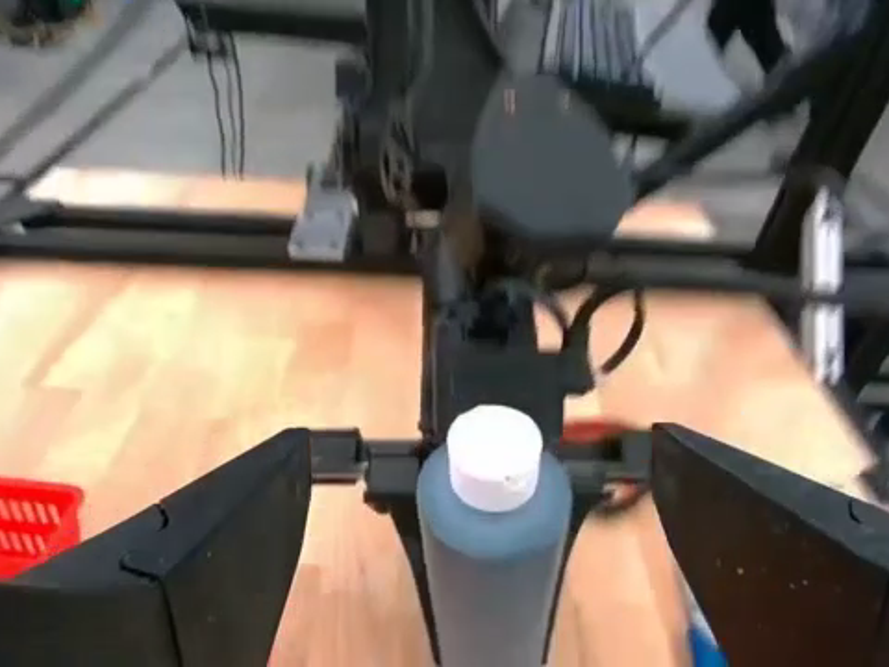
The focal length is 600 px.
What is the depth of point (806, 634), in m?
0.069
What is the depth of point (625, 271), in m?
0.526
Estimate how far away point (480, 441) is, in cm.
17.7
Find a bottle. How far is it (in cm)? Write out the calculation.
Location: (493, 528)
Endpoints: (421, 536), (567, 536)
Apparent span = 567 - 421 = 146 px
Actual span ≈ 4.5 cm
Distance = focal length · actual span / apparent span = 600 · 4.5 / 146 = 18.5 cm
